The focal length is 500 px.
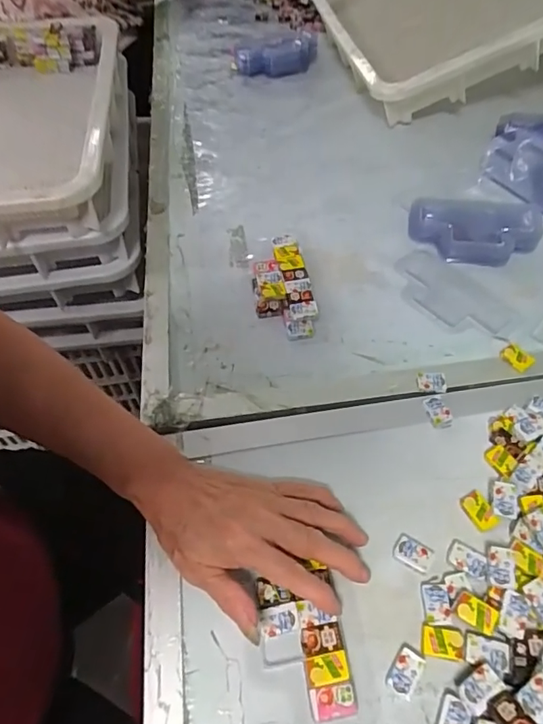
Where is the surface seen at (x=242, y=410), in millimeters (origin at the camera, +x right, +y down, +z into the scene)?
(-24, 42, 439)

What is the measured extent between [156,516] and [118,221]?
0.369 metres

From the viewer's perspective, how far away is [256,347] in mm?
481

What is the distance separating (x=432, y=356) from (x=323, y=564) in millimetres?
222

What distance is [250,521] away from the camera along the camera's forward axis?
0.337 meters

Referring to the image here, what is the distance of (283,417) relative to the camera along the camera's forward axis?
43.3 centimetres

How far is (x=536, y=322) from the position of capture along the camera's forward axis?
481 mm

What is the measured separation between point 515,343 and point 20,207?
1.669 ft

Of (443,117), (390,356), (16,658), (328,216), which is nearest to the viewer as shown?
(16,658)

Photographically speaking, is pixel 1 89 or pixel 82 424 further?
pixel 1 89

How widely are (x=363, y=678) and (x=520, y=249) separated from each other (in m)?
0.447

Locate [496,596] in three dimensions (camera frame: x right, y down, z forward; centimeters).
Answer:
(15.3, 15.9, 33.7)

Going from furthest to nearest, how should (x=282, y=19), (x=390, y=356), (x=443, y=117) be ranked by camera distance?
(x=282, y=19)
(x=443, y=117)
(x=390, y=356)

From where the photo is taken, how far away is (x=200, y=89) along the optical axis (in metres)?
0.781

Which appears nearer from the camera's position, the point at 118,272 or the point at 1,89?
the point at 118,272

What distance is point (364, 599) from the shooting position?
1.135 feet

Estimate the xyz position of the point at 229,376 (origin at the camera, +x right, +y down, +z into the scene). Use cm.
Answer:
(-3.9, 1.3, 46.2)

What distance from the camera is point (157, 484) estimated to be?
34.8 centimetres

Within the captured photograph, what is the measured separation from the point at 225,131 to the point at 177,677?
26.43 inches

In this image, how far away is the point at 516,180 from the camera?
1.978 ft

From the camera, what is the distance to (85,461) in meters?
0.362

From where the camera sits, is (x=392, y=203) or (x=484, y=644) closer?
(x=484, y=644)

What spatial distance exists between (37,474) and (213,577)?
0.279m
